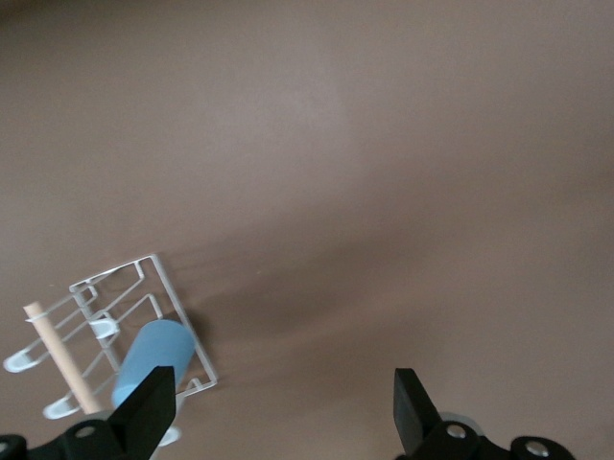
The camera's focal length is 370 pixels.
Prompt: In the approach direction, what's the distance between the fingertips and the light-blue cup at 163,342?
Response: roughly 32.2 centimeters

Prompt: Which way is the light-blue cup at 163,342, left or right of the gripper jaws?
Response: left

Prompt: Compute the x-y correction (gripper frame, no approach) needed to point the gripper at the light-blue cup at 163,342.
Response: 18.6 centimeters left, 11.2 centimeters down

